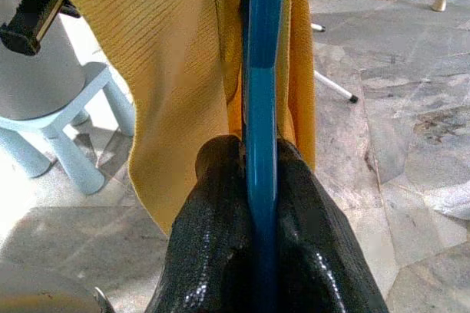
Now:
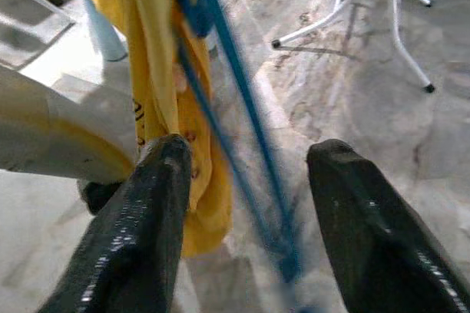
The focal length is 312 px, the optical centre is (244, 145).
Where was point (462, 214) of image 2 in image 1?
[429, 200]
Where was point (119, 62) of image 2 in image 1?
[45, 175]
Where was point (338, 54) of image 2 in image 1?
hidden
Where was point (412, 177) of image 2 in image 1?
[375, 185]
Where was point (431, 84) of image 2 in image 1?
[353, 95]
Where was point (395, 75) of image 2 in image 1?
[320, 97]
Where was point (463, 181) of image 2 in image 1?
[416, 171]
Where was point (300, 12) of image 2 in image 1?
hidden
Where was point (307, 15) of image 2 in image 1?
hidden
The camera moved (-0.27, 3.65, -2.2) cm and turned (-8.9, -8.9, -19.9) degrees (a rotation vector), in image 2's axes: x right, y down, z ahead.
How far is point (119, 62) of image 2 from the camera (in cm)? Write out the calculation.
Same point in image 1: (45, 175)
Lens distortion: small
Corrected for the turn = (45, 175) rotated by (8.9, 8.9, 19.9) degrees = (114, 70)
Disparity in y = 70 − 62 = 8 px, too small to triangulate
Estimated depth ≈ 113.6 cm
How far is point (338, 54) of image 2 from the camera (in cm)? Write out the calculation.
Same point in image 1: hidden, so can't triangulate
Estimated depth ≈ 118.4 cm
